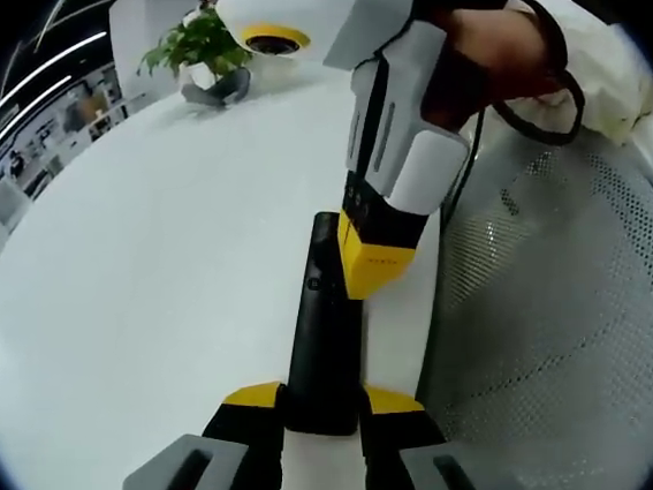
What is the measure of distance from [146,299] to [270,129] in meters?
0.299

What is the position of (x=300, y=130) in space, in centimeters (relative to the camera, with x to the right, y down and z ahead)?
(-3.9, -17.3, 33.8)

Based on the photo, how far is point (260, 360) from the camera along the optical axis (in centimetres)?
13.3

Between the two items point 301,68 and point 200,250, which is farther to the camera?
point 301,68

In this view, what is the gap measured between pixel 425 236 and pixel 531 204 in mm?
99

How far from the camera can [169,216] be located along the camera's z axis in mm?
218

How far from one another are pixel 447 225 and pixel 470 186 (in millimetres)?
51

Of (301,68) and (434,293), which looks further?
(301,68)

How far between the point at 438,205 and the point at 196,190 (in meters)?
0.253

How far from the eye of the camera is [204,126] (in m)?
0.389

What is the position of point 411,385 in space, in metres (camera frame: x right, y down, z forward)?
(0.052, 0.083, 0.122)

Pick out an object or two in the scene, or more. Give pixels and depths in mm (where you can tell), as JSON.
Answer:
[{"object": "white table", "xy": [141, 268], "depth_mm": 174}, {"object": "mesh chair", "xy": [555, 337]}, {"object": "potted plant", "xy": [204, 46]}, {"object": "remote", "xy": [321, 337], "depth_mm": 137}]

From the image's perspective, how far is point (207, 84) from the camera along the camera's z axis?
486mm

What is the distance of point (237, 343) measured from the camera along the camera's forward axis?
5.46 inches

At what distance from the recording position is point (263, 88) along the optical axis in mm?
511

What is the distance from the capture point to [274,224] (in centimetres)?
20.7

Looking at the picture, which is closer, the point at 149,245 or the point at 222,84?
the point at 149,245

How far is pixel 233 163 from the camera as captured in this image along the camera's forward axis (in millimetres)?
280
